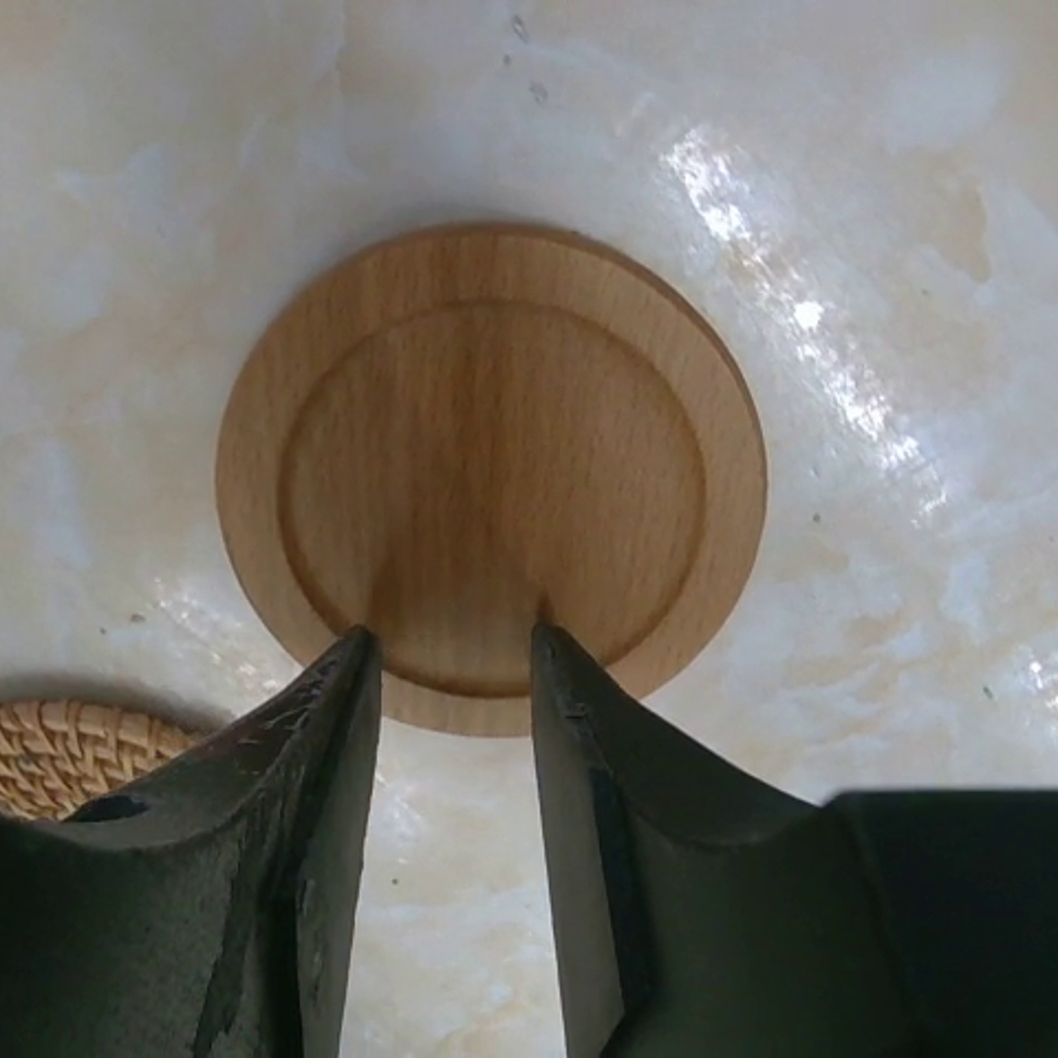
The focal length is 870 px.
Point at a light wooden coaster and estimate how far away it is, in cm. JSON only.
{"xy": [490, 430], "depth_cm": 14.1}
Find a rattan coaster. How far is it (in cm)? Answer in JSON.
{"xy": [29, 759], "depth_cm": 16.8}
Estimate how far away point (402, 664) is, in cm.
15.8
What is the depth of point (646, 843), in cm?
6.3
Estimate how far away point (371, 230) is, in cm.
13.1
